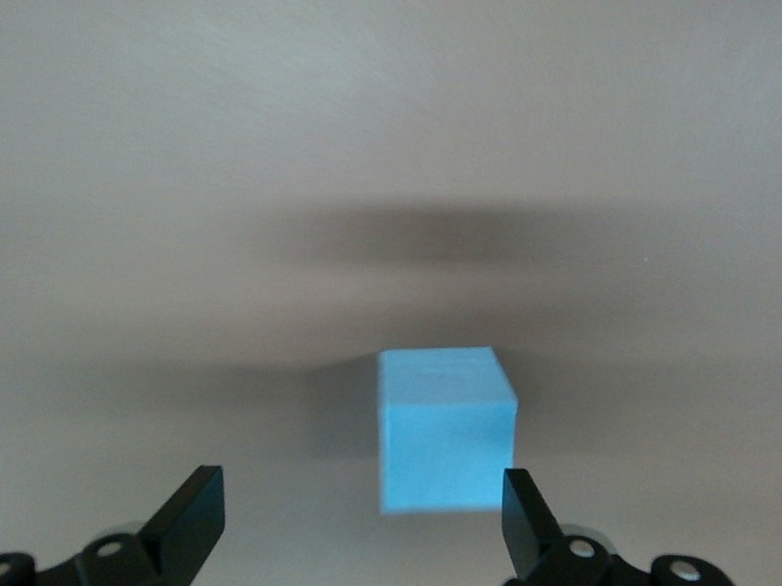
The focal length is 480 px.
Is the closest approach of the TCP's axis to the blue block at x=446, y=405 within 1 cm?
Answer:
no
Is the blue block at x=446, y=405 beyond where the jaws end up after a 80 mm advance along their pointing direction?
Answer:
no
